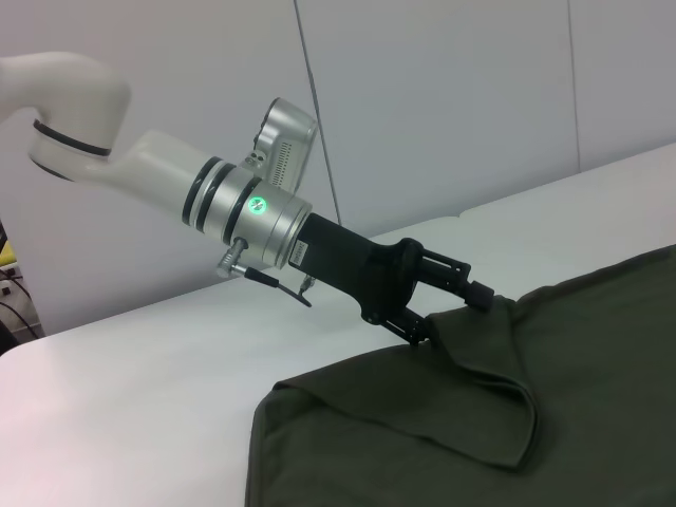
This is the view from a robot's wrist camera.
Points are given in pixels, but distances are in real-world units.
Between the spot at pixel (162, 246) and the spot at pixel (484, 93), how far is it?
48.5 cm
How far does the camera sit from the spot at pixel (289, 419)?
48.6 cm
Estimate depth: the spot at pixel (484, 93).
89.6 cm
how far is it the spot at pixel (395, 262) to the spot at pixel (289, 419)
14.4 cm
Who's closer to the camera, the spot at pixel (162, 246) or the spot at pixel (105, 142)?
the spot at pixel (105, 142)
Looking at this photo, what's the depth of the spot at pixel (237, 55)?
78.0 cm
